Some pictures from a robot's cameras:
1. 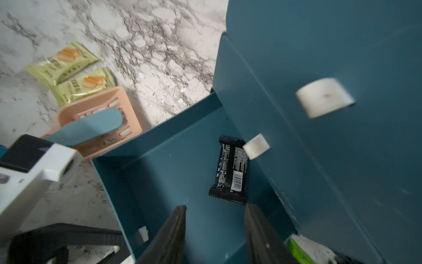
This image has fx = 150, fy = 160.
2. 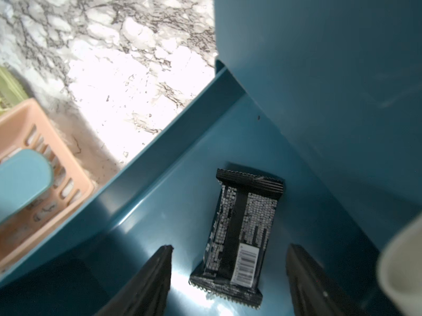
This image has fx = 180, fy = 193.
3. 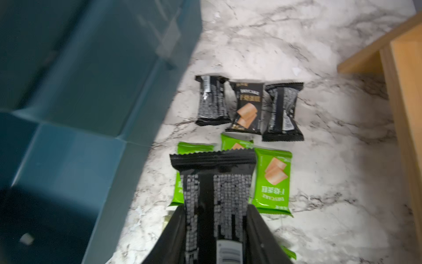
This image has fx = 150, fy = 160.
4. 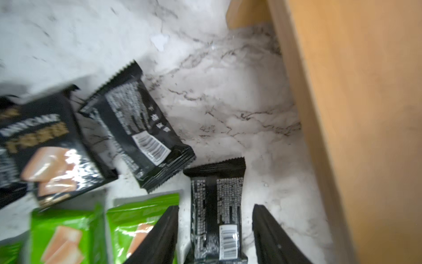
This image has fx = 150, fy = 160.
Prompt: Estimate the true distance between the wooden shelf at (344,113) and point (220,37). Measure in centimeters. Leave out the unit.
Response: 11.6

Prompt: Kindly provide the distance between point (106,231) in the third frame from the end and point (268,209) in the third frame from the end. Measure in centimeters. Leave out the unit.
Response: 12.7

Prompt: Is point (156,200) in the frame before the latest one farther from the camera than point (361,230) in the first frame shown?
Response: Yes

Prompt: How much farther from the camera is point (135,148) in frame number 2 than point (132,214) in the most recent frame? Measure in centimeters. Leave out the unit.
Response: 4.3

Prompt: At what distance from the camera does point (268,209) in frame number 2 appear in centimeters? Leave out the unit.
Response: 12.7

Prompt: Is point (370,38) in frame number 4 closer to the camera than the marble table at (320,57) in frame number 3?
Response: Yes

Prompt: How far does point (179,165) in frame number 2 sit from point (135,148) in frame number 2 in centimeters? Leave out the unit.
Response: 4.2

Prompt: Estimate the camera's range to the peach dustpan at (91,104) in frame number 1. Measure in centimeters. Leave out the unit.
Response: 23.0

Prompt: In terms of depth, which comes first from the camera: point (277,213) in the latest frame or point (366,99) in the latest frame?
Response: point (366,99) in the latest frame

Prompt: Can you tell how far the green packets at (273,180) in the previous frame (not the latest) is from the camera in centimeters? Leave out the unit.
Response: 19.6

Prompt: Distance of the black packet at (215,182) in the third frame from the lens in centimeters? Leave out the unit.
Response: 8.7

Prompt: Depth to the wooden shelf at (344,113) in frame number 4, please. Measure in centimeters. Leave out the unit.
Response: 6.9

